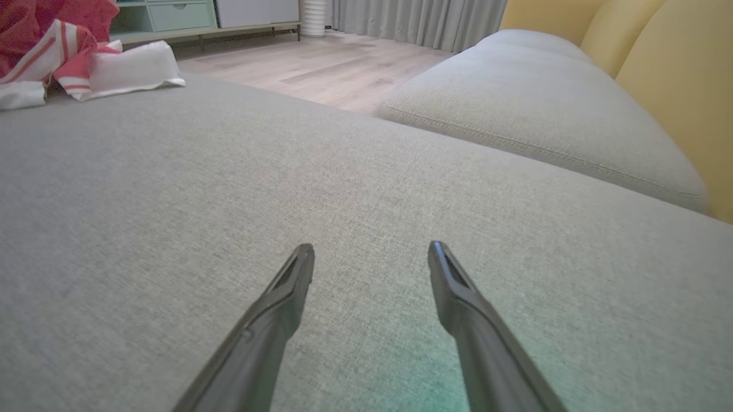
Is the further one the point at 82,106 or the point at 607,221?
the point at 82,106

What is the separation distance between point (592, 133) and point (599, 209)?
30.5 cm

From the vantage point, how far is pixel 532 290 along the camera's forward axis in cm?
13.9

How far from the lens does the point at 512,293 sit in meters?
0.14

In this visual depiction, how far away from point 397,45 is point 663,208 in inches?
135.32

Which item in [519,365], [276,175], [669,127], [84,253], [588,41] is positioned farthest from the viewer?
[588,41]

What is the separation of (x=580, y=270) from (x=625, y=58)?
1.50 metres

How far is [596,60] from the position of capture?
134.1 cm

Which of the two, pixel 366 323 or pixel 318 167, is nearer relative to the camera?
pixel 366 323

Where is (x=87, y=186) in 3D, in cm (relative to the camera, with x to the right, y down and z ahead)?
(-17.5, -2.6, 17.1)

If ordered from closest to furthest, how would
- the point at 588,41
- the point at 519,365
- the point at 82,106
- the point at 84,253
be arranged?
1. the point at 519,365
2. the point at 84,253
3. the point at 82,106
4. the point at 588,41

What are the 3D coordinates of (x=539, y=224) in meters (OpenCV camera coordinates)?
(0.112, -0.003, 0.182)

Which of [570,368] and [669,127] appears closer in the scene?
[570,368]

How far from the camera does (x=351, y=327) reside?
11.7 centimetres

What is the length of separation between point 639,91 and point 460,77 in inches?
27.52

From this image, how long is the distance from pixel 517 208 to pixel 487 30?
3.55m

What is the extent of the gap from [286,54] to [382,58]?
80.1 centimetres

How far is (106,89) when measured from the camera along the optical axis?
29.2cm

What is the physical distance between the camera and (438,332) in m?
0.12

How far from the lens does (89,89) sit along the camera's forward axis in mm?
279

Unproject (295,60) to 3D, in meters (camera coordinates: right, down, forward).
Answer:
(-0.533, -1.247, 2.078)

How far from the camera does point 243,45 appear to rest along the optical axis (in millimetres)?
2341

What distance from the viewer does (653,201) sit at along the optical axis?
0.24 metres
